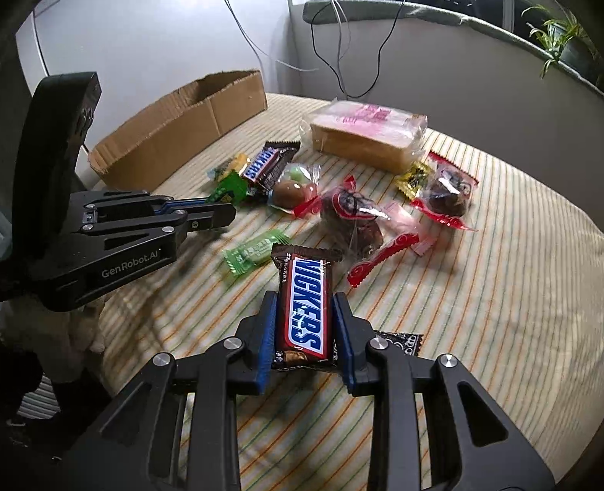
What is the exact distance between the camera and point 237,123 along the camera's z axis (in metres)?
0.286

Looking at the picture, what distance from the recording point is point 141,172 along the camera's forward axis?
204 mm

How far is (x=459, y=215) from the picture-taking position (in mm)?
141

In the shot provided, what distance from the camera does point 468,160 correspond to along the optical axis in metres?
0.202

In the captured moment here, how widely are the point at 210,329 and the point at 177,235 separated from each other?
0.206ft

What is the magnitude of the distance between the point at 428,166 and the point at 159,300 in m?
0.251

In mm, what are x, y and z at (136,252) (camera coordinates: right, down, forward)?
(-78, 4, 92)

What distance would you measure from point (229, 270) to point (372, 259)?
0.097 metres

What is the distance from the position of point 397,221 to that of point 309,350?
0.380 feet

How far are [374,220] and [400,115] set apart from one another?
147mm

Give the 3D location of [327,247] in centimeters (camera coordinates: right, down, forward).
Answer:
(1.8, 0.2, 16.5)

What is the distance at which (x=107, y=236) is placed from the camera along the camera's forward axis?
3.56 inches

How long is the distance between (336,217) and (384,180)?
0.084 metres

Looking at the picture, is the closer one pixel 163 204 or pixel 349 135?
pixel 163 204

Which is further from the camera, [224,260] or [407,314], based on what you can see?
[224,260]

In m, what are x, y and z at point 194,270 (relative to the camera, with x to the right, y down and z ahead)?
(-0.081, 0.019, 0.163)

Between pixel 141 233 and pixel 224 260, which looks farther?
pixel 224 260

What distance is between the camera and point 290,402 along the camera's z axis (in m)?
0.108

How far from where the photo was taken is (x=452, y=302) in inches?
5.03

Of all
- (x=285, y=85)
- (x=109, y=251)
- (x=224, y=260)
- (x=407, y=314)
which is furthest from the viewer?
(x=285, y=85)

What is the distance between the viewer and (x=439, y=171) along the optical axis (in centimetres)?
15.6

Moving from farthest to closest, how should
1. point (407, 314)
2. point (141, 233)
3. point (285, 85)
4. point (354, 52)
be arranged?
point (285, 85) > point (354, 52) > point (407, 314) > point (141, 233)

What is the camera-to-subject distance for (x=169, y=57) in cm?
28.6
